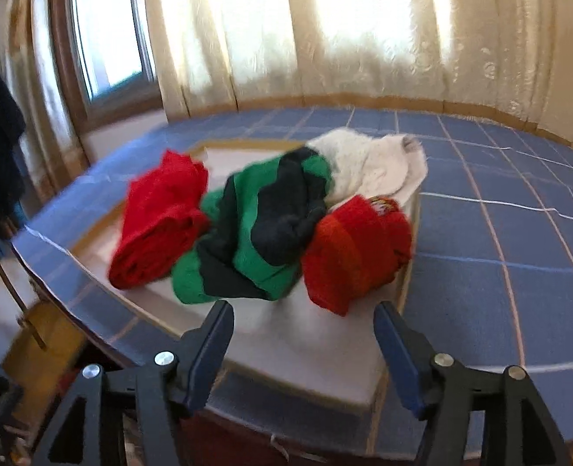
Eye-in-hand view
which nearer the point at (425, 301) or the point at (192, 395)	point at (192, 395)
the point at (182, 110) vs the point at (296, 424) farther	point at (182, 110)
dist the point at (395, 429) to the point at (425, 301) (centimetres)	8
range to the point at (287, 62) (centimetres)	50
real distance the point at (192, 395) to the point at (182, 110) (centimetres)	79
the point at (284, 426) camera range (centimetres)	11
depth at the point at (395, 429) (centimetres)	10
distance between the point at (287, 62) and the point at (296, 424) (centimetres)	61
